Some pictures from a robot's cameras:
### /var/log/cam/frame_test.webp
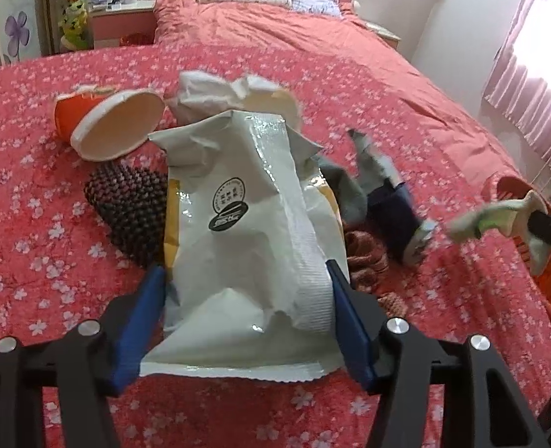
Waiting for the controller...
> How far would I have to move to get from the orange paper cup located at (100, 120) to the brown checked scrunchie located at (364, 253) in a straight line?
19.7cm
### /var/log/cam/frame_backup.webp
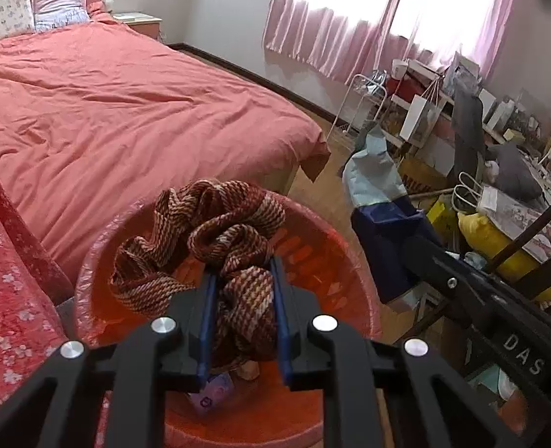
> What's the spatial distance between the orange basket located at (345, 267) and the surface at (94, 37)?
174.0cm
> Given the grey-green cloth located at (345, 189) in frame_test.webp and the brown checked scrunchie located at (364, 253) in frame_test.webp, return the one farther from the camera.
the grey-green cloth
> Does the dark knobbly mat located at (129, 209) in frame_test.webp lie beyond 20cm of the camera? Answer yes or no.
no
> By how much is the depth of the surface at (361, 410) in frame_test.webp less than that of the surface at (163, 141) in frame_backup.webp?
59.9cm
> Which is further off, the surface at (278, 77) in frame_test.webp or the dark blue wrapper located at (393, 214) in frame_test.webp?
the surface at (278, 77) in frame_test.webp
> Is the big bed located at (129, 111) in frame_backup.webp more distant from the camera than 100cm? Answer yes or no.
no
